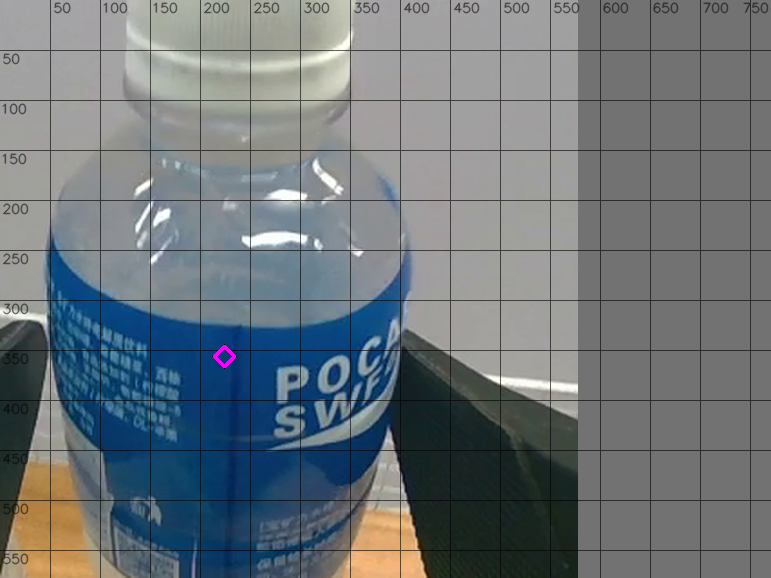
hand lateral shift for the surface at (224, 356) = 0.003 m right
